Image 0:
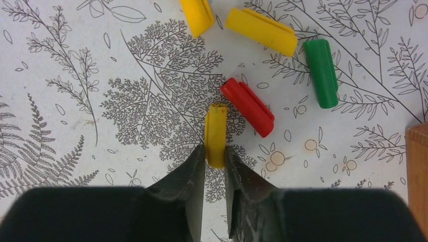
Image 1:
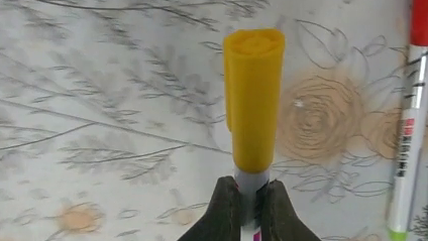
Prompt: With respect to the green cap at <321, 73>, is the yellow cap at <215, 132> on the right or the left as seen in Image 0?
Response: left

